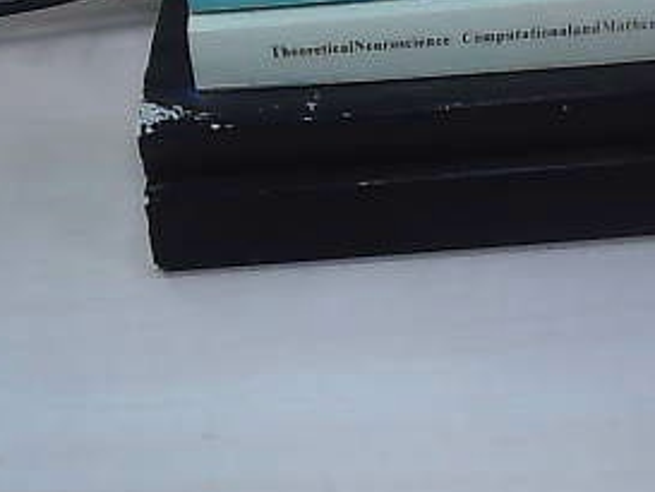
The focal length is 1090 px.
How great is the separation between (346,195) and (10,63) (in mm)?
243

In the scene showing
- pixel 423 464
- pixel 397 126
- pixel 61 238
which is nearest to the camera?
pixel 423 464

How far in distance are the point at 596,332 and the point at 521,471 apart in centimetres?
6.4

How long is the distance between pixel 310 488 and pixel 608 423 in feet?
0.272

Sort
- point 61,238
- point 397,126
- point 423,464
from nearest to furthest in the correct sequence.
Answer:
1. point 423,464
2. point 397,126
3. point 61,238

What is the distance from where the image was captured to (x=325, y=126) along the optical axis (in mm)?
356

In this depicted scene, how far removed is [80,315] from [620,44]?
0.200 meters

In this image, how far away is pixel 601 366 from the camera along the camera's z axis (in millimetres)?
312

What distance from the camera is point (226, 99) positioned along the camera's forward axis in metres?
0.367

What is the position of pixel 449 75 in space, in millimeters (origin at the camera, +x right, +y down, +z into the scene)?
(41, -57, 373)

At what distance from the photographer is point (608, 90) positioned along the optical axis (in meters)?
0.362

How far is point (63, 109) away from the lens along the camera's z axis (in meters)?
0.485

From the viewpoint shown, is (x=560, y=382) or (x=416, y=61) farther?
(x=416, y=61)

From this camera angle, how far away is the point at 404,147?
0.361 meters

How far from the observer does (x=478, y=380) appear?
31.1cm

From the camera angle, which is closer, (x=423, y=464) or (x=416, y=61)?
(x=423, y=464)

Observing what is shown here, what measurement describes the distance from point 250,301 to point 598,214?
0.120m

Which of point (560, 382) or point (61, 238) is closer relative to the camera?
point (560, 382)

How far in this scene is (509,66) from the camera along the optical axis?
373 mm

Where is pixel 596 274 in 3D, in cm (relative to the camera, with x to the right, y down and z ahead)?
(8.6, 0.9, 35.1)

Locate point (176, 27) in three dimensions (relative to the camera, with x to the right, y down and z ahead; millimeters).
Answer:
(-57, -82, 419)

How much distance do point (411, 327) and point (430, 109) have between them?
7.4 cm

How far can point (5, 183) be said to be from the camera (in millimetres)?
431
